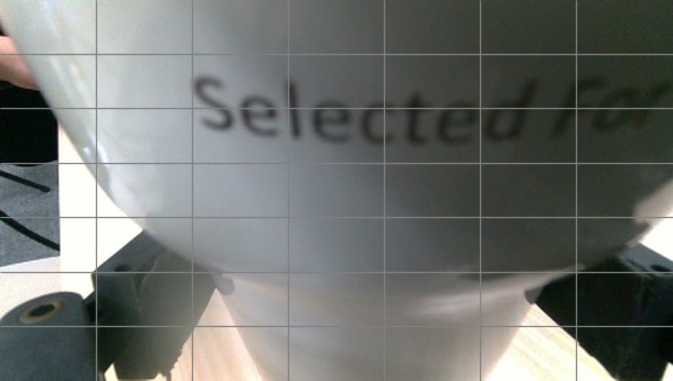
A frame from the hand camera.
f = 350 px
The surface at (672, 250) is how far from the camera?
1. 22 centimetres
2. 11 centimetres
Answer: 1
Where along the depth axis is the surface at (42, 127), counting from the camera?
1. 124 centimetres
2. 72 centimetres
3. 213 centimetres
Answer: 1
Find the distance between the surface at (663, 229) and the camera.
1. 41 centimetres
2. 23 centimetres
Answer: 2
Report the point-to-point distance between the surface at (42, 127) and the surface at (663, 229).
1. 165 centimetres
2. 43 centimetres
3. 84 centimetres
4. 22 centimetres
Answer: 1
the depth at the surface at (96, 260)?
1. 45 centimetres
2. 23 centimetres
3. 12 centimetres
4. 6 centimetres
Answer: 2
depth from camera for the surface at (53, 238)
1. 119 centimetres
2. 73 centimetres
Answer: 1
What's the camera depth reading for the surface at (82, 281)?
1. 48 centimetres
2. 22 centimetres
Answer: 2
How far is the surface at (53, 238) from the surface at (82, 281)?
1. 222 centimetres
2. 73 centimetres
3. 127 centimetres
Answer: 3
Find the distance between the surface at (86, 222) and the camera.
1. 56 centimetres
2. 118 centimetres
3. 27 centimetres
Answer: 3
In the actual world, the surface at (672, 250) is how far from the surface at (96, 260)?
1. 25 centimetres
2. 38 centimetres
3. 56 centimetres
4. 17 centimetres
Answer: 2
